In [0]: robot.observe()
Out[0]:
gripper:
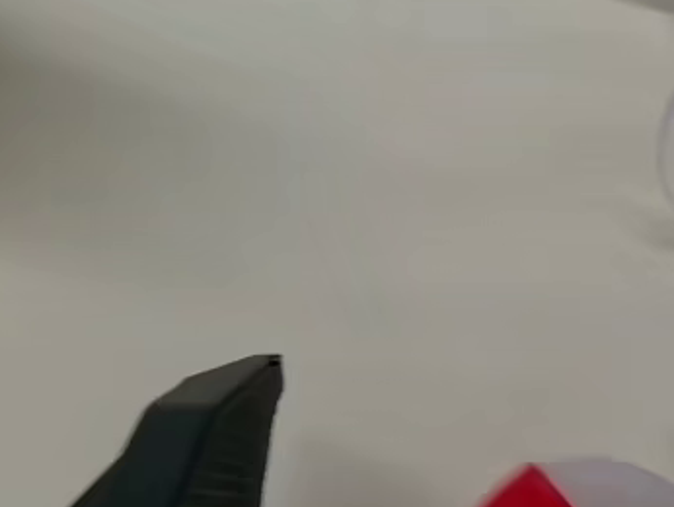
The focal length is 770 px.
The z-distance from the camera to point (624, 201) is 6.4 inches.
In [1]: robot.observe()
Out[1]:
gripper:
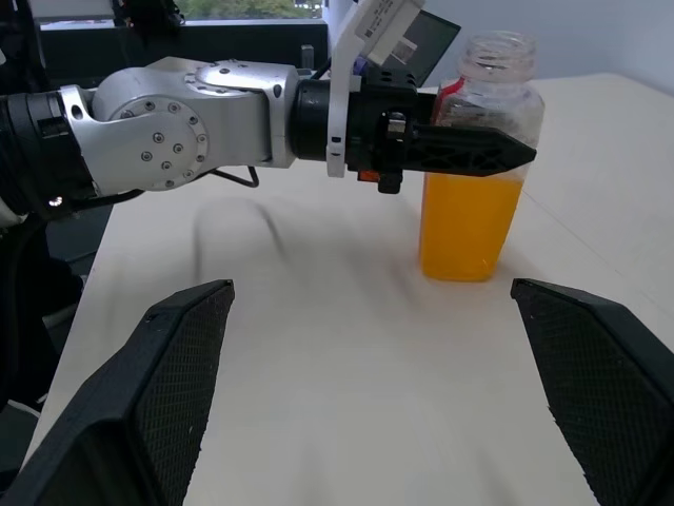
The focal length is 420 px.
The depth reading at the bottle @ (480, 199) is 9.9 inches.
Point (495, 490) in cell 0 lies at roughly 4.6 inches from the camera.
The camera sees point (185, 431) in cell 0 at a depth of 2.9 inches.
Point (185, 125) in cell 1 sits 8.8 inches from the camera.
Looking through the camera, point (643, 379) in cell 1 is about 2.5 inches away.
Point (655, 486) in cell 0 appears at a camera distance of 4.2 inches.
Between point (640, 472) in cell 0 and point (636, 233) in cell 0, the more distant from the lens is point (636, 233) in cell 0.
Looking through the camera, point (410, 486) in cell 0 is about 4.6 inches away.
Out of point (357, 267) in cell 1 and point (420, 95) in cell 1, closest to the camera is point (420, 95) in cell 1.
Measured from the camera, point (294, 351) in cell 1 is 9.9 inches away.
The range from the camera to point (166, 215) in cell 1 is 14.4 inches.
